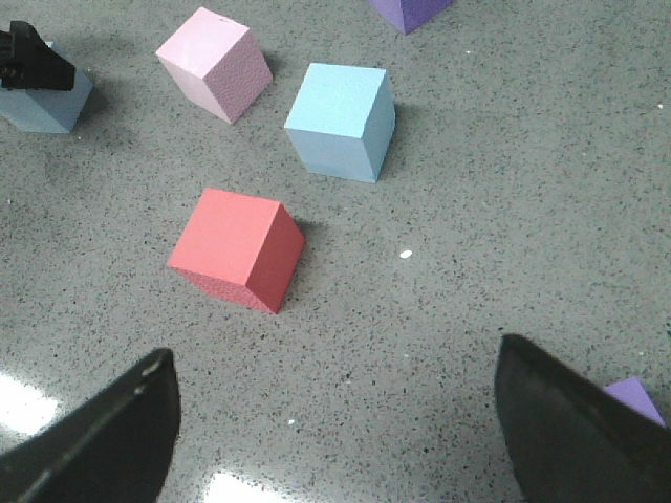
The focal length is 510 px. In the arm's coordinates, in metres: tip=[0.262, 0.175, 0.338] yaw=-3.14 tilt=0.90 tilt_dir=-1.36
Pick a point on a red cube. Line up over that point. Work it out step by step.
Red cube: pixel (238, 248)
Spot straight below the gripper: (441, 476)
Offset right in the picture ≈ -0.108 m
Offset up in the picture ≈ 0.131 m
Picture right, in the arm's axes = (cos(yaw), sin(yaw)) = (cos(-3.14), sin(-3.14)) = (-1.000, -0.002)
Picture up, in the arm's axes = (-sin(yaw), cos(yaw)) = (0.002, -1.000)
Move = offset right × picture right + offset up × picture up = -0.108 × (-1.000, -0.002) + 0.131 × (0.002, -1.000) = (0.108, -0.131) m
New position = tip + move = (0.262, 0.175) + (0.108, -0.131) = (0.370, 0.044) m
Length of the move = √(0.108² + (-0.131)²) = 0.170 m
Already lined up (within 0.02 m)? 0.170 ≥ 0.02, so no
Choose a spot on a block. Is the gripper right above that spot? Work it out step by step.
Block: pixel (341, 121)
Spot straight below the gripper: (441, 476)
Offset right in the picture ≈ -0.037 m
Offset up in the picture ≈ 0.218 m
Picture right, in the arm's axes = (cos(yaw), sin(yaw)) = (cos(-3.14), sin(-3.14)) = (-1.000, -0.002)
Picture up, in the arm's axes = (-sin(yaw), cos(yaw)) = (0.002, -1.000)
Move = offset right × picture right + offset up × picture up = -0.037 × (-1.000, -0.002) + 0.218 × (0.002, -1.000) = (0.037, -0.218) m
New position = tip + move = (0.262, 0.175) + (0.037, -0.218) = (0.299, -0.043) m
Length of the move = √(0.037² + (-0.218)²) = 0.221 m
Lined up (within 0.02 m)? 0.221 ≥ 0.02, so no
